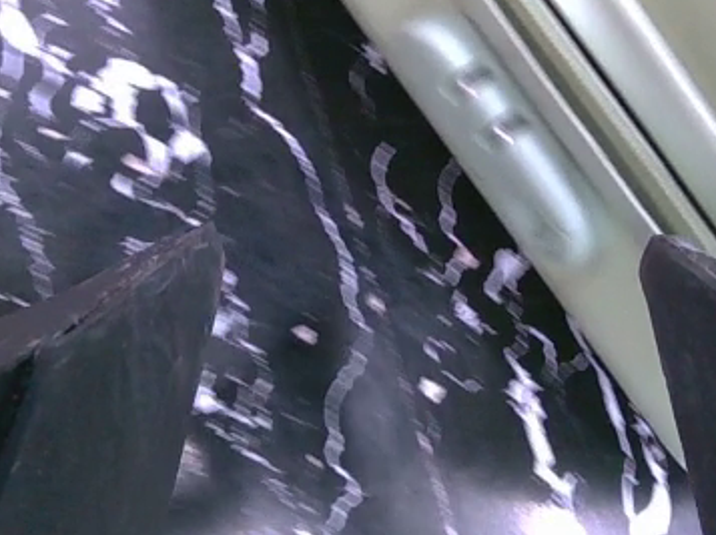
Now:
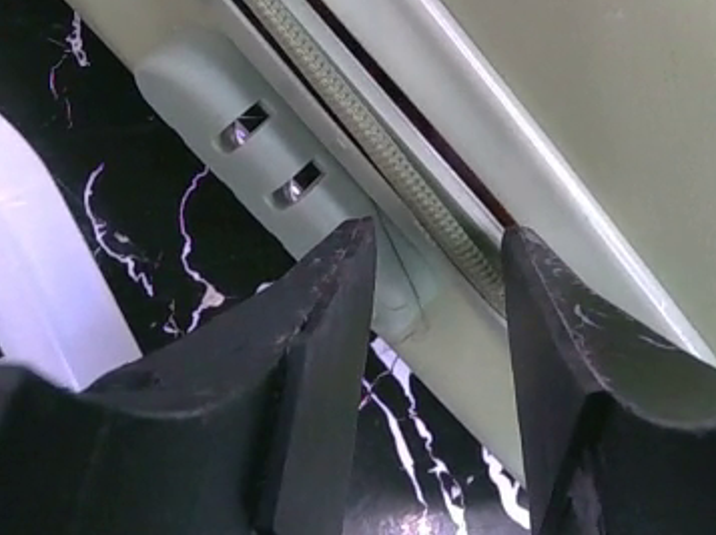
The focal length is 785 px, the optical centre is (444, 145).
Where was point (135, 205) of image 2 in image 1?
[412, 180]
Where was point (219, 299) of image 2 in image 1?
[468, 257]
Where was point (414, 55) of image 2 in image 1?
[669, 46]
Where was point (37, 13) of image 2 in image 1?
[350, 31]
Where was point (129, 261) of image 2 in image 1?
[406, 221]
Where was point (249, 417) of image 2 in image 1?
on the gripper
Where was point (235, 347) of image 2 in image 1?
on the gripper
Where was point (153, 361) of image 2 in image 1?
on the gripper
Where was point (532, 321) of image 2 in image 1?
on the gripper
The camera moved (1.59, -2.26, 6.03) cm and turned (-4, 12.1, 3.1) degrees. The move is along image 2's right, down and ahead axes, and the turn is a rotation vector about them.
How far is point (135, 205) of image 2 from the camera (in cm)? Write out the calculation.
Match in image 1: (412, 180)
Lens distortion: small
With the camera's turn undone = (412, 180) rotated by (4, -12.1, -3.1) degrees = (243, 132)
Parallax in x = 243 - 135 = 108 px
Pixels from centre = 243 - 444 = -201 px
Depth = (focal length × move right - pixels from centre × move ahead) / parallax = (785 × 1.59 - (-201) × 6.03) / 108 = (1248.15 - (-1212.03)) / 108 = 2460.18 / 108 = 22.8 cm
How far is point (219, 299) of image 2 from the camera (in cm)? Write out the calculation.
Match in image 1: (468, 257)
Lens distortion: small
With the camera's turn undone = (468, 257) rotated by (4, -12.1, -3.1) degrees = (306, 206)
Parallax in y = 206 - 299 = -93 px
Pixels from centre = 206 - 145 = 61 px
Depth = (focal length × move down - pixels from centre × move ahead) / parallax = (785 × (-2.26) - 61 × 6.03) / (-93) = (-1774.1 - 367.83) / (-93) = -2141.93 / (-93) = 23.0 cm
